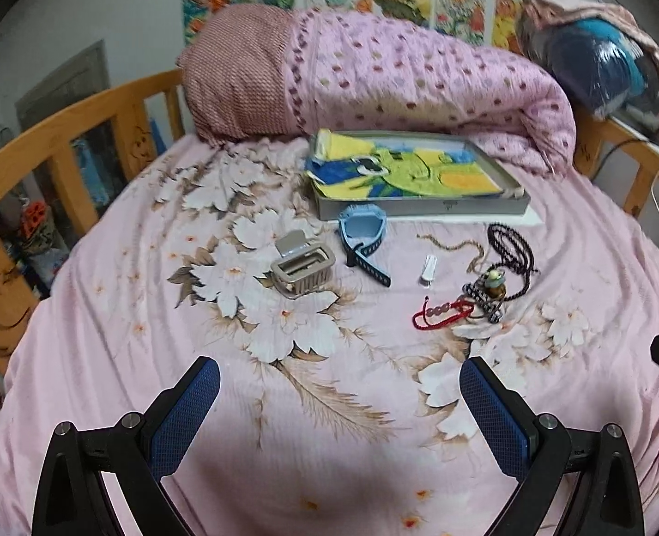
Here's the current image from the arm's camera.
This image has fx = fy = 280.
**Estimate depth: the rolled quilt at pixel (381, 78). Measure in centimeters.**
Looking through the camera, the rolled quilt at pixel (381, 78) is about 46.3 centimetres away.

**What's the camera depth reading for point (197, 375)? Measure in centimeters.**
Relative to the camera, point (197, 375) sits at a depth of 8.9 centimetres.

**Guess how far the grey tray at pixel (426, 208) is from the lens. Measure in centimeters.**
Measured from the camera, the grey tray at pixel (426, 208) is 37.3 centimetres away.

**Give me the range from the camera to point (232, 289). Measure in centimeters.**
From where the picture was taken, point (232, 289) is about 28.2 centimetres away.

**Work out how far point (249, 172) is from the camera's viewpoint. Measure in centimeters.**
Seen from the camera, point (249, 172) lies at a depth of 48.8 centimetres.

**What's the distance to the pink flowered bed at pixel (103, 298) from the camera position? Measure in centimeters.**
Looking through the camera, the pink flowered bed at pixel (103, 298) is about 25.5 centimetres away.

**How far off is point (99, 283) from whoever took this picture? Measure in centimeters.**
Looking through the camera, point (99, 283) is about 26.9 centimetres away.

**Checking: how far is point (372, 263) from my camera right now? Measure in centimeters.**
From where the picture was taken, point (372, 263) is about 31.1 centimetres away.

